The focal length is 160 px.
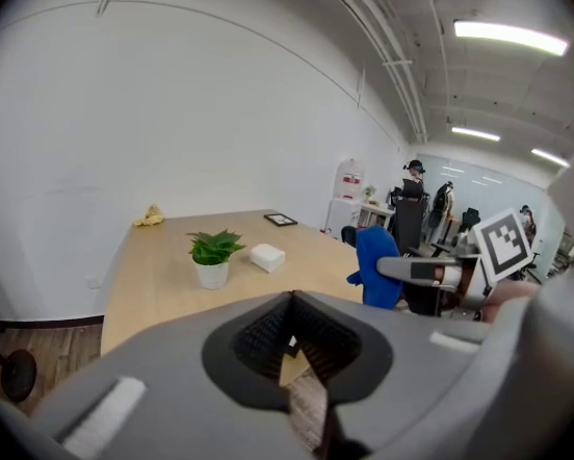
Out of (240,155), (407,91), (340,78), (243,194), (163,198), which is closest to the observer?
(163,198)

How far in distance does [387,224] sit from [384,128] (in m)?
1.86

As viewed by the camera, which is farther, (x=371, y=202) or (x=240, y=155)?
(x=371, y=202)

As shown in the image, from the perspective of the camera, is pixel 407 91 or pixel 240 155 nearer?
pixel 240 155

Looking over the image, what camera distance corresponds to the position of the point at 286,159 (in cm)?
124.1

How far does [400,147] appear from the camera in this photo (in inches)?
127.62

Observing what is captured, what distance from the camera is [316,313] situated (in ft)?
0.28

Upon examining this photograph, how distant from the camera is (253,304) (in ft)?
0.30

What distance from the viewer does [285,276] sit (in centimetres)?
52.5

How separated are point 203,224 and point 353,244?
3.374 ft

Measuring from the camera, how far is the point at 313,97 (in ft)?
3.82

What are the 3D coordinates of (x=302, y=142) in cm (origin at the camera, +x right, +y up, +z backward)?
(13.7, 78.7, -127.4)

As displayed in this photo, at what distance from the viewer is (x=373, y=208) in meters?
2.19

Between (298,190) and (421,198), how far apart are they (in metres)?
1.26

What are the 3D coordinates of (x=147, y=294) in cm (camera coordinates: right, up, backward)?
(-37.9, -18.2, -33.0)

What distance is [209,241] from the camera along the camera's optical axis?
0.39 metres

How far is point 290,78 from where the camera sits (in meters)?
0.96

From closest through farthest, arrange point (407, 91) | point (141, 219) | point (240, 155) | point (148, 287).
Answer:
point (148, 287), point (141, 219), point (240, 155), point (407, 91)

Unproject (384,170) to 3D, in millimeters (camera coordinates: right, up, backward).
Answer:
(1992, 1194, -2763)

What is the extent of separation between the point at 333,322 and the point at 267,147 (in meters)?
1.24

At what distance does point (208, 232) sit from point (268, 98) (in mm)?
1045

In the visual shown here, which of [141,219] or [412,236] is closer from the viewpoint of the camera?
[141,219]

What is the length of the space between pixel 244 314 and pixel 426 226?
180.33 inches
